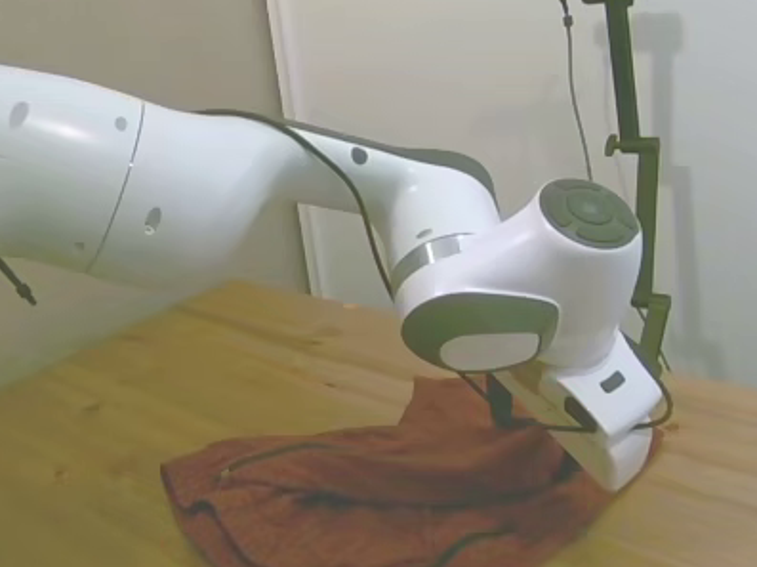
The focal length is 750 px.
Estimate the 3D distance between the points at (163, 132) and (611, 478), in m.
0.45
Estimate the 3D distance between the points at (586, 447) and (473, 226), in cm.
22.6
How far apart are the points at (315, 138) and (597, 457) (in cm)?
34.8
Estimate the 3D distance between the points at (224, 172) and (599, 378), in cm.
34.1
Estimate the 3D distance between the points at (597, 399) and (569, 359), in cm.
3.9
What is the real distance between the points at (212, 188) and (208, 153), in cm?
2.2
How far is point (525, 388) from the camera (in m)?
0.67
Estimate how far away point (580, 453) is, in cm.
63.2
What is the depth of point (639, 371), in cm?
58.4
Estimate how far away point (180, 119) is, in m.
0.43
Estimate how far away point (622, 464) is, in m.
0.58
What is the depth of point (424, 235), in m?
0.55
